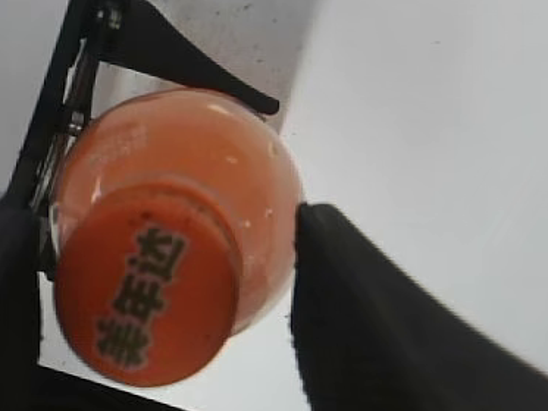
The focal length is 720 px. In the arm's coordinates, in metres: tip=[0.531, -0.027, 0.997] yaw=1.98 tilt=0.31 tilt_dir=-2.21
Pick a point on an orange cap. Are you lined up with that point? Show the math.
Orange cap: pixel (134, 339)
Going straight down, the gripper lands at: (229, 95)
Offset right in the image ≈ -0.005 m
Offset up in the image ≈ -0.012 m
Image right, in the arm's axes = (cos(yaw), sin(yaw)) = (cos(1.98), sin(1.98)) = (-0.398, 0.917)
Image up, in the arm's axes = (-sin(yaw), cos(yaw)) = (-0.917, -0.398)
Move = offset right · image right + offset up · image up = -0.005 · (-0.398, 0.917) + (-0.012) · (-0.917, -0.398) = (0.013, 0.000) m
Goal = tip + move = (0.531, -0.027) + (0.013, 0.000) = (0.544, -0.027) m
Length of the move = √(0.013² + 0.000²) = 0.013 m
Lined up (within 0.02 m)? 0.013 < 0.02, so yes
